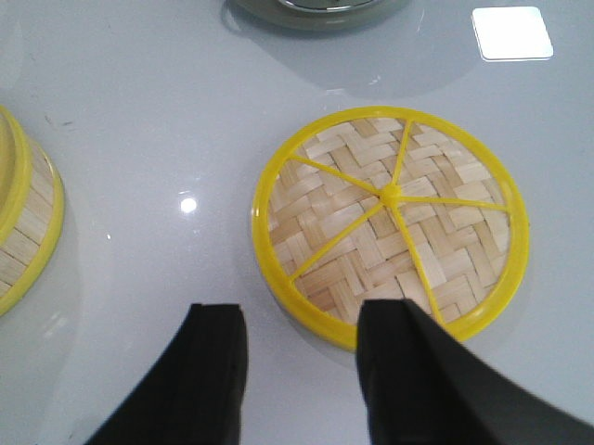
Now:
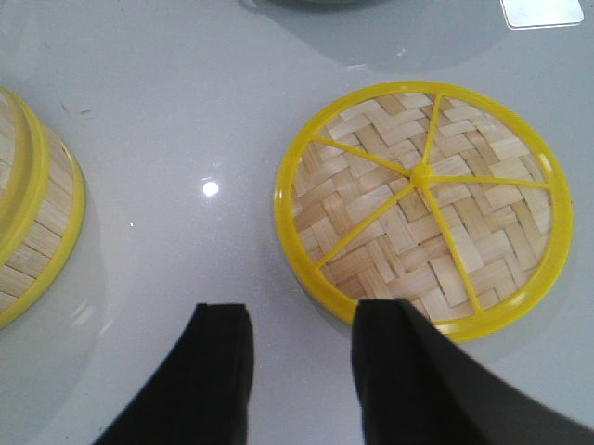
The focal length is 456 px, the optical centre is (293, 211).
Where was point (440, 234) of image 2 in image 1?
[406, 250]
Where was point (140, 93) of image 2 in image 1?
[124, 107]
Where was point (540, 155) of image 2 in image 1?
[501, 179]
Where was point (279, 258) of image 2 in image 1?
[254, 270]
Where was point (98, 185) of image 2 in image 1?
[78, 196]
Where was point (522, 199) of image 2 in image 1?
[483, 220]
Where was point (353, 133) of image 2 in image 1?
[328, 153]
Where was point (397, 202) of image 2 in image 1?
[368, 219]
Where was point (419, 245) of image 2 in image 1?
[386, 260]
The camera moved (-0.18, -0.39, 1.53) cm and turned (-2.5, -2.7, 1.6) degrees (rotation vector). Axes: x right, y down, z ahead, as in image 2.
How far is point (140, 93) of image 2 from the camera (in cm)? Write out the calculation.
Match in image 1: (124, 107)
Lens distortion: small
Without the rotation = (124, 107) rotated by (2.5, 2.7, -1.6) degrees = (143, 92)
Shift in x = 143 − 140 = 3 px, too small to triangulate
Estimated depth ≈ 44.8 cm
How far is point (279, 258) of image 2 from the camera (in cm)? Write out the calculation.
Match in image 1: (254, 270)
Lens distortion: small
Without the rotation = (254, 270) rotated by (2.5, 2.7, -1.6) degrees = (277, 250)
Shift in y = 250 − 258 = -8 px, too small to triangulate
Estimated depth ≈ 36.2 cm
